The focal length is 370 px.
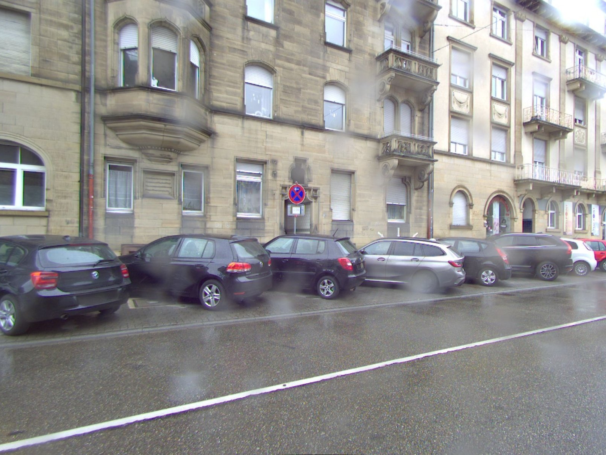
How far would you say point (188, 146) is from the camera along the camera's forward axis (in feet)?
43.1

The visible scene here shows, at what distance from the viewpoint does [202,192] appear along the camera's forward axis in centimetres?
1364

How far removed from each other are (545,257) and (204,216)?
1257cm

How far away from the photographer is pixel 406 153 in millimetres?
16683

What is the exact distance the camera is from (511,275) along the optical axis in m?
13.5

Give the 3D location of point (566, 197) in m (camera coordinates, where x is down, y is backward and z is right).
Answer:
(-2.00, -25.25, 18.51)

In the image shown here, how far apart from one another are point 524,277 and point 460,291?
4542mm

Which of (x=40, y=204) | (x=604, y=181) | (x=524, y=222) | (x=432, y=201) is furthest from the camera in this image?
(x=604, y=181)

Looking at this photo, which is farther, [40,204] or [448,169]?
[448,169]

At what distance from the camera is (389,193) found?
58.9 ft

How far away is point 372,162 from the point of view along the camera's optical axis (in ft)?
56.1

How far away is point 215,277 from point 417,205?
13.3m

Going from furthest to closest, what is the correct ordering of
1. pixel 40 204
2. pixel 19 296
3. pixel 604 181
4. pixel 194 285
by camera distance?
pixel 604 181 → pixel 40 204 → pixel 194 285 → pixel 19 296

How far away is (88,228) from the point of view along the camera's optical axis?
11.8 metres

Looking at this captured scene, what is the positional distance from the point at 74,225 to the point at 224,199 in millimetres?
4699

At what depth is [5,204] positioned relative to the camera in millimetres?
11132

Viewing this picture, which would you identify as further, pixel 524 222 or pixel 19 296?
pixel 524 222

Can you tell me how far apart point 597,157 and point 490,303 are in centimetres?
2404

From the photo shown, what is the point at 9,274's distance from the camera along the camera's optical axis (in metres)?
5.53

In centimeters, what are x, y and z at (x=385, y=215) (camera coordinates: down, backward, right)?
(-55, -1753, 392)

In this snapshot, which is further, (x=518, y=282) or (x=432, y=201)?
(x=432, y=201)

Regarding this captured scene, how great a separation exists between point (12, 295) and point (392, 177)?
50.8 feet

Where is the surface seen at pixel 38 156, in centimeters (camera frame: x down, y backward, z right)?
(-204, -1150, -784)
